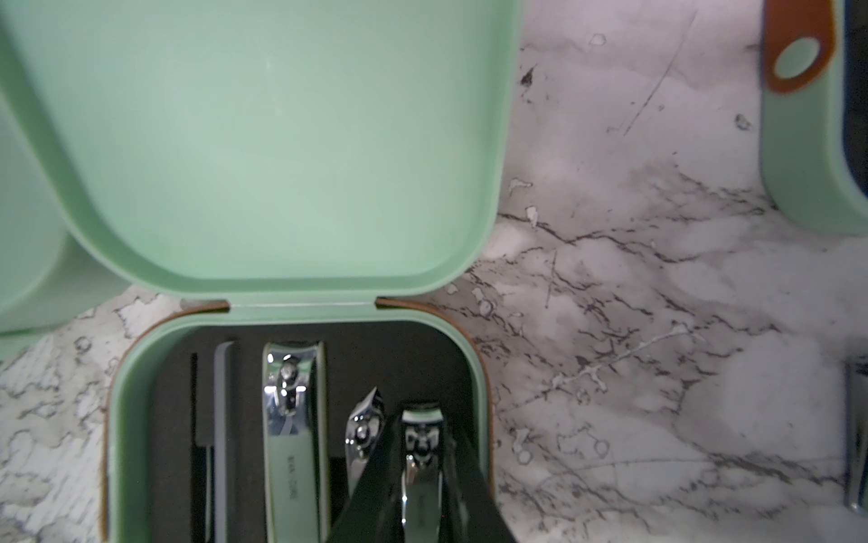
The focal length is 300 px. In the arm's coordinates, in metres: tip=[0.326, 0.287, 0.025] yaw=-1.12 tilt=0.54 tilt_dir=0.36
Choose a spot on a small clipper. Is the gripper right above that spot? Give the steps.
Small clipper: at (420, 417)
Spot straight below the gripper: (423, 418)
Gap right in the picture ≈ -0.002 m
Gap up in the picture ≈ 0.010 m
Picture right, in the arm's axes = (cos(yaw), sin(yaw)) = (cos(-1.12), sin(-1.12)) = (0.436, -0.900)
Picture up, in the arm's axes = (-sin(yaw), cos(yaw)) = (0.900, 0.436)
Move = gap right * picture right + gap up * picture up = -0.002 * (0.436, -0.900) + 0.010 * (0.900, 0.436) = (0.008, 0.006) m
Target = tip + move = (0.326, 0.287) + (0.008, 0.006) = (0.334, 0.293) m
Distance to move = sqrt(0.008^2 + 0.006^2) = 0.010 m
Lined up (within 0.02 m)? 0.010 < 0.02, so yes
